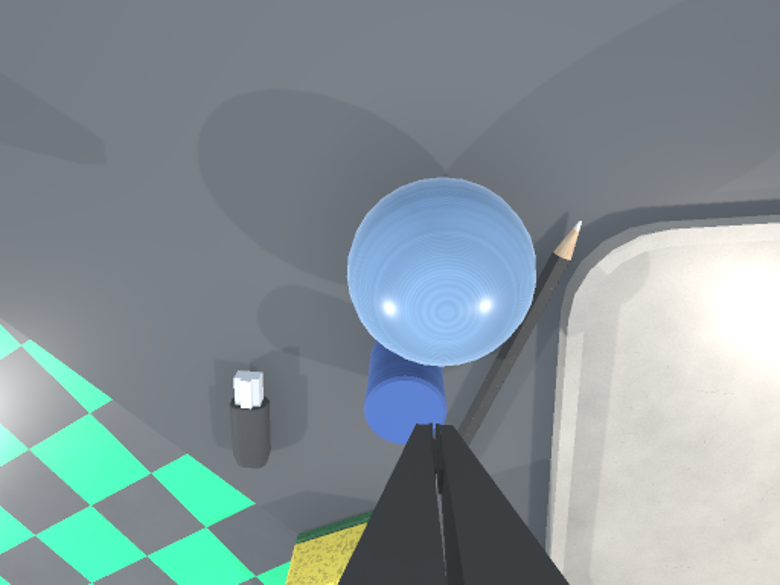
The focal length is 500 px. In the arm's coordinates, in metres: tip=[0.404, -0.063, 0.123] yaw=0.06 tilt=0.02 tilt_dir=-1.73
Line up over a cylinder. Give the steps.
Cylinder: at (402, 395)
Going straight down, the gripper lands at: (427, 357)
Offset right in the image ≈ -0.008 m
Offset up in the image ≈ -0.026 m
Image right, in the arm's axes = (cos(yaw), sin(yaw)) = (cos(0.06), sin(0.06)) = (0.998, 0.060)
Image up, in the arm's axes = (-sin(yaw), cos(yaw)) = (-0.060, 0.998)
Move = offset right · image right + offset up · image up = -0.008 · (0.998, 0.060) + (-0.026) · (-0.060, 0.998) = (-0.006, -0.026) m
Target = tip + move = (0.404, -0.063) + (-0.006, -0.026) = (0.398, -0.089) m
Length of the move = √((-0.006)² + (-0.026)²) = 0.027 m
Lined up before the move (within 0.02 m)? 0.027 ≥ 0.02, so no
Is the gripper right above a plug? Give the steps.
Plug: at (250, 421)
Going straight down, the gripper lands at: (427, 357)
Offset right in the image ≈ -0.078 m
Offset up in the image ≈ -0.064 m
Image right, in the arm's axes = (cos(yaw), sin(yaw)) = (cos(0.06), sin(0.06)) = (0.998, 0.060)
Image up, in the arm's axes = (-sin(yaw), cos(yaw)) = (-0.060, 0.998)
Move = offset right · image right + offset up · image up = -0.078 · (0.998, 0.060) + (-0.064) · (-0.060, 0.998) = (-0.074, -0.069) m
Target = tip + move = (0.404, -0.063) + (-0.074, -0.069) = (0.330, -0.132) m
Length of the move = √((-0.074)² + (-0.069)²) = 0.101 m
Lined up (within 0.02 m)? 0.101 ≥ 0.02, so no
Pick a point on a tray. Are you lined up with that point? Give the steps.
Tray: at (671, 409)
Going straight down, the gripper lands at: (427, 357)
Offset right in the image ≈ 0.120 m
Offset up in the image ≈ -0.056 m
Image right, in the arm's axes = (cos(yaw), sin(yaw)) = (cos(0.06), sin(0.06)) = (0.998, 0.060)
Image up, in the arm's axes = (-sin(yaw), cos(yaw)) = (-0.060, 0.998)
Move = offset right · image right + offset up · image up = 0.120 · (0.998, 0.060) + (-0.056) · (-0.060, 0.998) = (0.123, -0.049) m
Target = tip + move = (0.404, -0.063) + (0.123, -0.049) = (0.527, -0.112) m
Length of the move = √(0.123² + (-0.049)²) = 0.132 m
Lined up (within 0.02 m)? 0.132 ≥ 0.02, so no
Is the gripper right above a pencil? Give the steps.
Pencil: at (521, 335)
Going straight down, the gripper lands at: (427, 357)
Offset right in the image ≈ 0.044 m
Offset up in the image ≈ -0.018 m (measured in the arm's xy plane; from this camera angle, the point appears above the landing spot)
Image right, in the arm's axes = (cos(yaw), sin(yaw)) = (cos(0.06), sin(0.06)) = (0.998, 0.060)
Image up, in the arm's axes = (-sin(yaw), cos(yaw)) = (-0.060, 0.998)
Move = offset right · image right + offset up · image up = 0.044 · (0.998, 0.060) + (-0.018) · (-0.060, 0.998) = (0.045, -0.015) m
Target = tip + move = (0.404, -0.063) + (0.045, -0.015) = (0.449, -0.078) m
Length of the move = √(0.045² + (-0.015)²) = 0.047 m
Lined up (within 0.02 m)? 0.047 ≥ 0.02, so no
